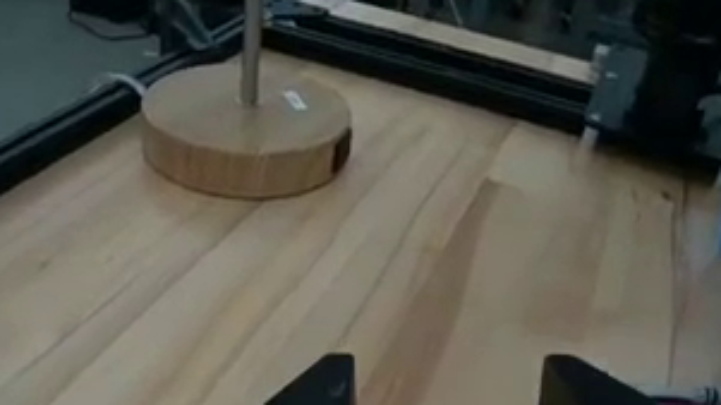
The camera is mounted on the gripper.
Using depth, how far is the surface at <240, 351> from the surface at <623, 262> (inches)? Between the surface at <240, 351> and the surface at <623, 262>, the distance is 9.9 in.
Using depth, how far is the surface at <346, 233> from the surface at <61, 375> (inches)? Between the surface at <346, 233> and the surface at <61, 375>, the distance is 7.4 in.
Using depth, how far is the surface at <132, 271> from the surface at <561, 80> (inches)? Between the surface at <132, 271> and the surface at <561, 80>, the distance is 17.0 in.
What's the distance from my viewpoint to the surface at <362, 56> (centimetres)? In camera coordinates, the surface at <362, 56> has a depth of 69.0 cm.
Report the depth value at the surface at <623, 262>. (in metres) Looking through the camera, the surface at <623, 262> is about 0.484 m away.
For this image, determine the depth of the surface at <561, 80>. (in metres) The surface at <561, 80> lies at roughly 0.692 m from the camera.
